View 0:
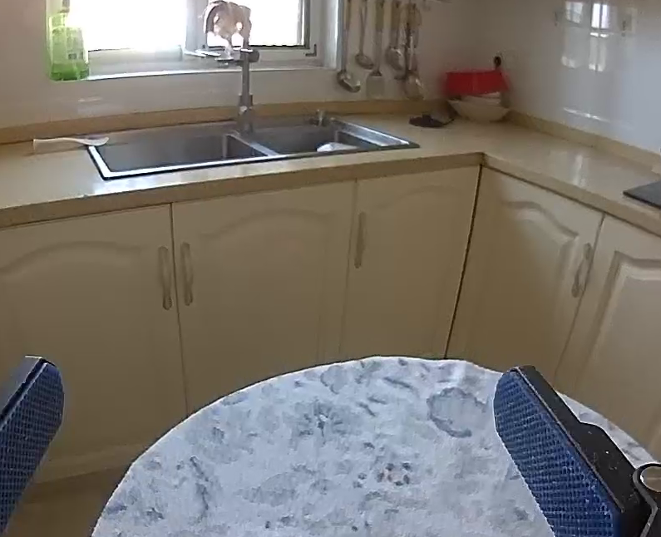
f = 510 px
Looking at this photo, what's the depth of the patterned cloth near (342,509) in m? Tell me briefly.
About 0.41 m from the camera.

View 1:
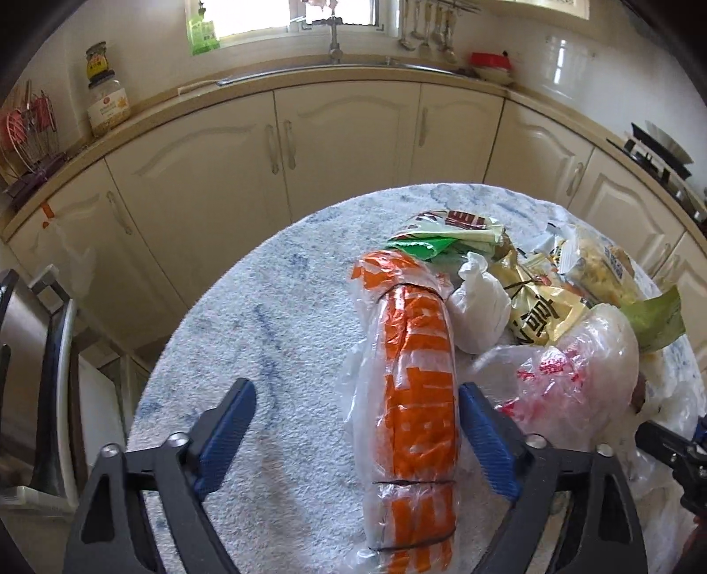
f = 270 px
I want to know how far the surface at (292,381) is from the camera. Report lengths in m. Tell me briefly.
Around 0.18 m.

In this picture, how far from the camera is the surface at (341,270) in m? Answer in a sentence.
I'd estimate 0.24 m.

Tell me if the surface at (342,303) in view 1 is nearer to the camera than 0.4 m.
Yep

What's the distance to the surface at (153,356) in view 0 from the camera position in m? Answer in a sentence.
I'd estimate 1.17 m.

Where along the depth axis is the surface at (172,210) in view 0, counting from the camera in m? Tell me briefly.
Roughly 1.05 m.

